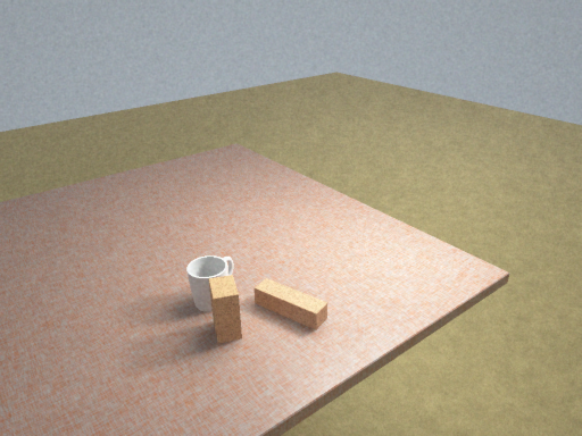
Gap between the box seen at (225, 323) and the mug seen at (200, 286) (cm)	2.5 centimeters
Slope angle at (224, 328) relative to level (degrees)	90 deg
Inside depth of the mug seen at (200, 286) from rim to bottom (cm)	8.1 centimeters
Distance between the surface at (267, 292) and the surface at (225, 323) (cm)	11.8 centimeters
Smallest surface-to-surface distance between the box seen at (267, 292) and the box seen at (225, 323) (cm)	5.4 centimeters
